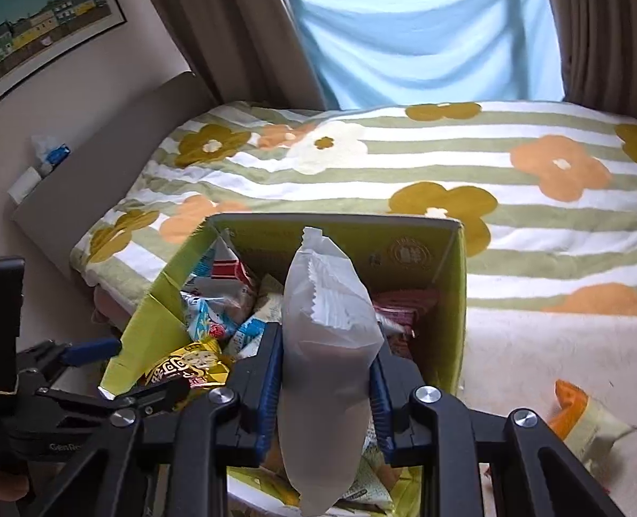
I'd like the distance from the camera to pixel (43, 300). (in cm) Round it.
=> 87
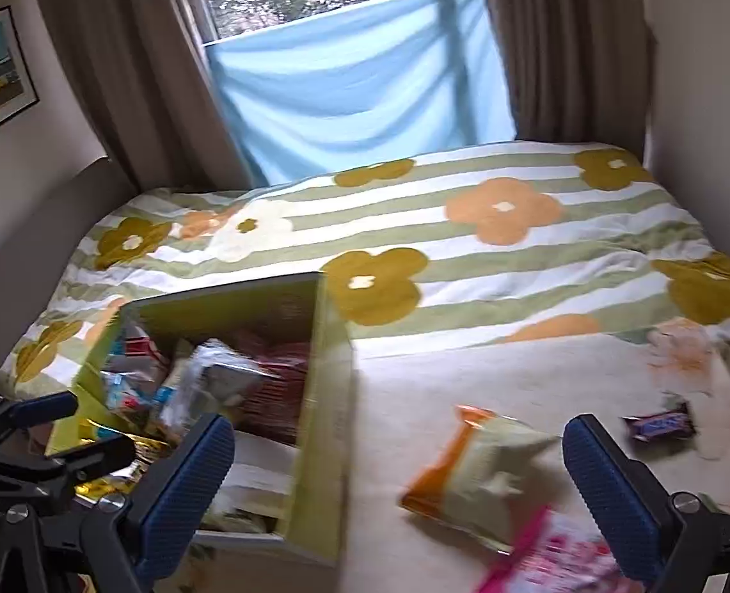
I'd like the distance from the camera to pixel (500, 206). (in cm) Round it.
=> 91
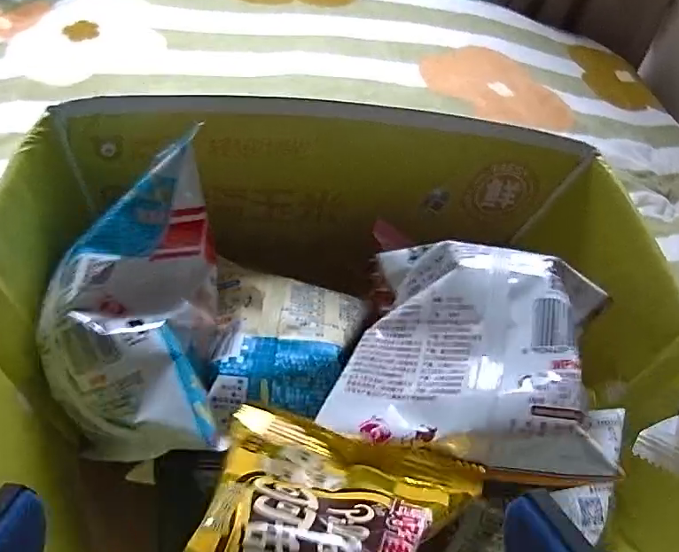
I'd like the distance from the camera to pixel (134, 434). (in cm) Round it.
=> 19
